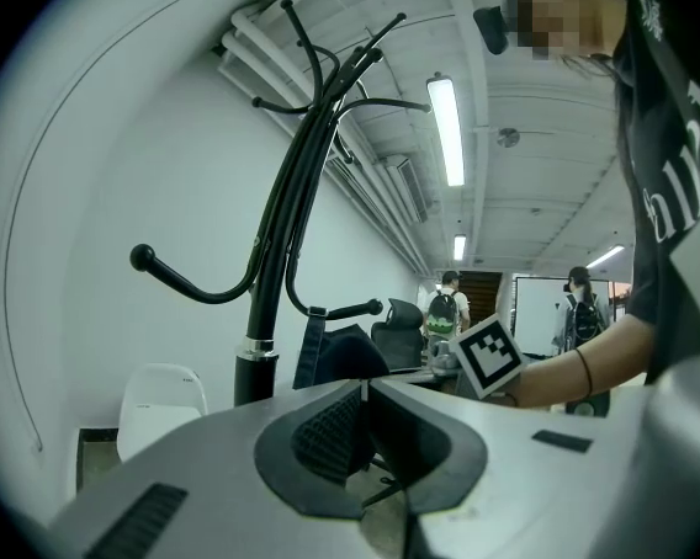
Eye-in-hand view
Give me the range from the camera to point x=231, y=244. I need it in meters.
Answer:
about 1.221 meters
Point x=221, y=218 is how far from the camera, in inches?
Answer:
about 45.0 inches
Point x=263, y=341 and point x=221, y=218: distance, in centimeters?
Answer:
about 132.7 centimeters
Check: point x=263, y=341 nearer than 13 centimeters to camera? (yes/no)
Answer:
no
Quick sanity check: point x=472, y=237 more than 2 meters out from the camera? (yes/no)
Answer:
yes
